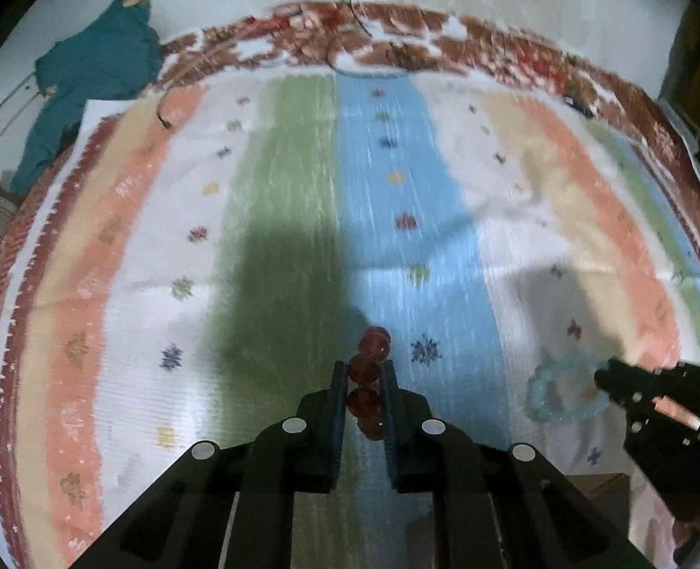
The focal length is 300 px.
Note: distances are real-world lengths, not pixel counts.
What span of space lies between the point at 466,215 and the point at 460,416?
0.18 metres

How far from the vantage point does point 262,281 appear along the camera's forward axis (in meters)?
0.22

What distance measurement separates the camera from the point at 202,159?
0.962 ft

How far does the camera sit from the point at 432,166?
29.0cm

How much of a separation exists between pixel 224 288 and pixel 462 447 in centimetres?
20.4

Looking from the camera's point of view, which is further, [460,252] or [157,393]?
[460,252]

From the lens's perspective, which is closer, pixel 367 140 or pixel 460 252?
pixel 460 252

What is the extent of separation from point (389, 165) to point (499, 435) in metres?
0.27

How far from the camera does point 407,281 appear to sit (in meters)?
0.22

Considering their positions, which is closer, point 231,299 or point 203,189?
point 231,299

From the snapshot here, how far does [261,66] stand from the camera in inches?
16.53

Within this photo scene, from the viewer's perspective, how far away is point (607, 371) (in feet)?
0.49

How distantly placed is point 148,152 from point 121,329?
0.26 metres

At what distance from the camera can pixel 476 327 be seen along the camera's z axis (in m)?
0.21

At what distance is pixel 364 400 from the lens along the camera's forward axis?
112 mm

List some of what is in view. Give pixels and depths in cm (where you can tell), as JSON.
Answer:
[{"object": "red bead bracelet", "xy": [365, 369]}, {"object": "striped cloth", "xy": [286, 198], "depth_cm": 26.4}]

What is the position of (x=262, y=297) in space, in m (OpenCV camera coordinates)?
(-0.066, 0.009, 0.215)

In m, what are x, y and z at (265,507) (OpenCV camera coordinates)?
(-0.018, 0.044, 0.045)
